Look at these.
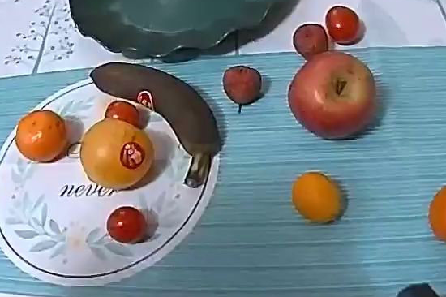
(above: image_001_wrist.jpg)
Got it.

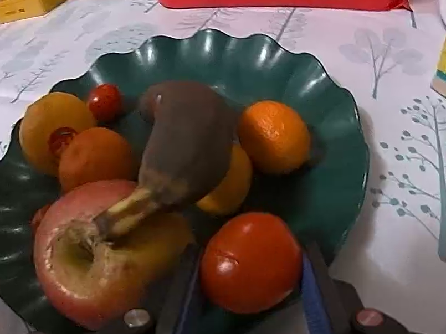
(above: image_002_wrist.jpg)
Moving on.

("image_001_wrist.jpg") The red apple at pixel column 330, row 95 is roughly 0.067 metres across.
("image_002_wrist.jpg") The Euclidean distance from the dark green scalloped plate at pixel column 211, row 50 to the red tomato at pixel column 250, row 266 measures 0.198 metres.
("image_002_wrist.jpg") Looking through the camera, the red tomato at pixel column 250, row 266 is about 0.101 metres away.
